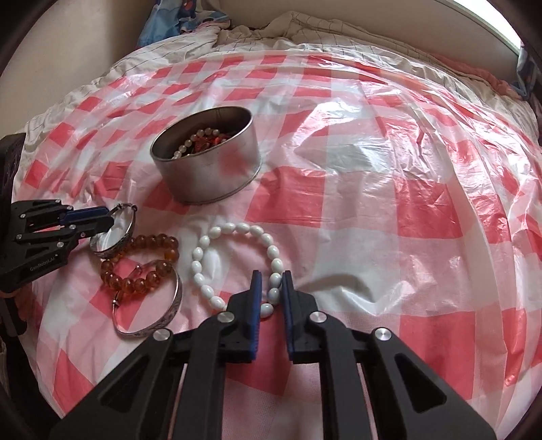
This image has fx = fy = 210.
Which of pixel 194,146 and pixel 394,323 is at the front, depth-wise?
(A) pixel 194,146
(B) pixel 394,323
(B)
Which is further off, pixel 96,276 or pixel 316,133?
(A) pixel 96,276
(B) pixel 316,133
(B)
Tell me how far into the scene pixel 236,220 sits, measured from the camera.
(A) 41 mm
(B) 153 mm
(C) 79 mm
(D) 296 mm
(B)
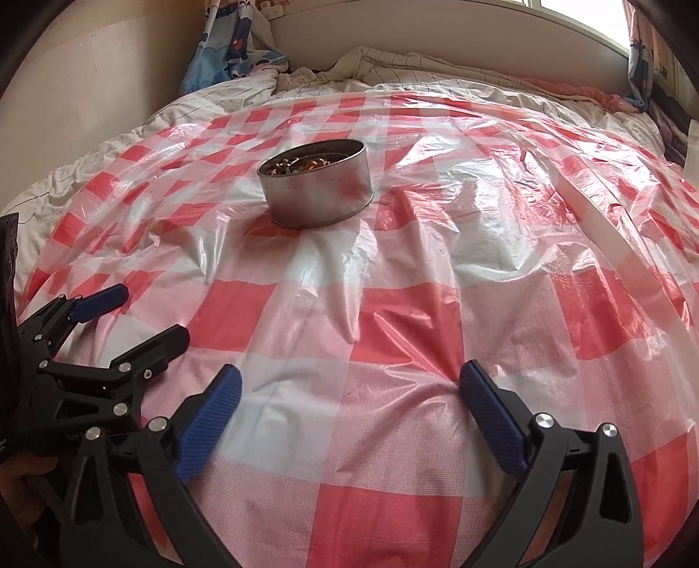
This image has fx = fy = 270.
Which of pixel 235,129 and pixel 368,401 is at the front, depth-wise?
(A) pixel 235,129
(B) pixel 368,401
(B)
Which is further off, pixel 427,454 or pixel 275,103?
(A) pixel 427,454
(B) pixel 275,103
(B)
Tell me how far into the scene pixel 435,141 sits, measured from the camera.
(A) 1294 mm
(B) 609 mm
(C) 287 mm
(C)
